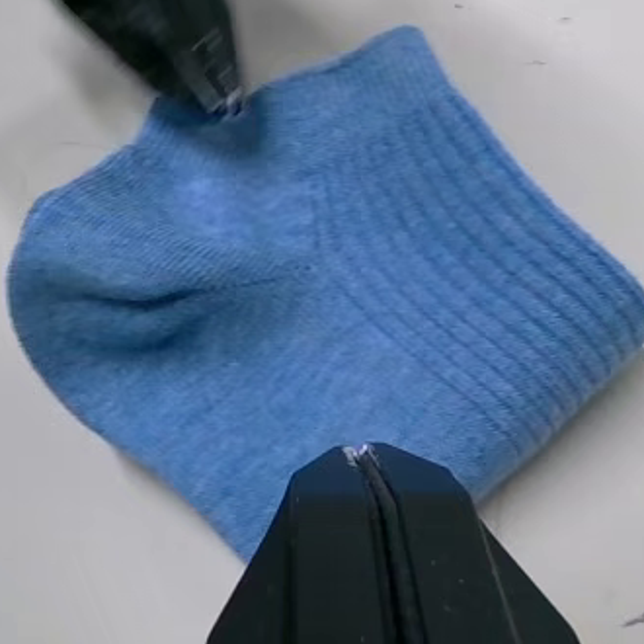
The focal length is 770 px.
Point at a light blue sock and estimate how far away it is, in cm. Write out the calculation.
Location: (283, 281)
Endpoints: (135, 458), (497, 143)
Span in pixels = √((497 - 135)² + (458 - 143)²) = 480 px
Actual span ≈ 9.1 cm
Depth = focal length × actual span / span in pixels = 770 × 9.1 / 480 = 14.6 cm
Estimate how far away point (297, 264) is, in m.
0.152
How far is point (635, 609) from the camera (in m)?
0.117
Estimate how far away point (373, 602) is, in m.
0.065
